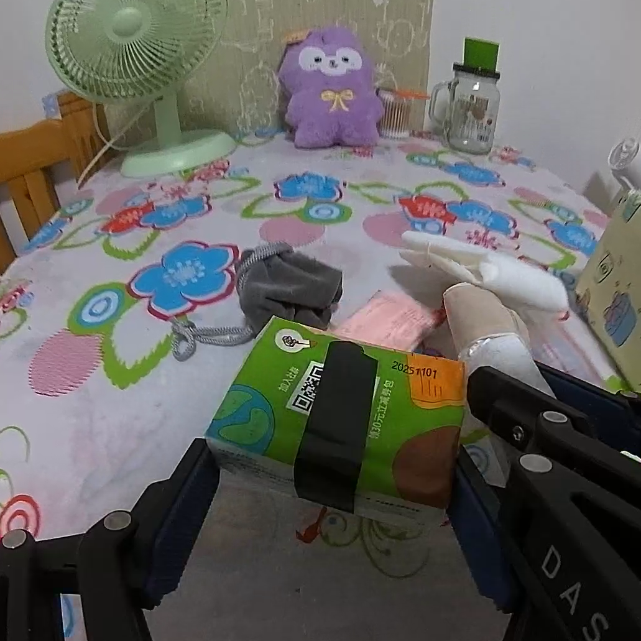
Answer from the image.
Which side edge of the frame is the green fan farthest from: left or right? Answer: right
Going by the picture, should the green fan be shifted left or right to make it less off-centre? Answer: right
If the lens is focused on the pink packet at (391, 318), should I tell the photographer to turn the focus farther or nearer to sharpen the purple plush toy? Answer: farther
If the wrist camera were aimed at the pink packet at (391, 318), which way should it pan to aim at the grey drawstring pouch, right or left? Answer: left
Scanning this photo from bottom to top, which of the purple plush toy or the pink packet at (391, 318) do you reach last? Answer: the purple plush toy
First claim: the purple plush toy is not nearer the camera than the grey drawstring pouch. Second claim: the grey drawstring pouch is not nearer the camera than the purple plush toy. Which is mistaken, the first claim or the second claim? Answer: the second claim
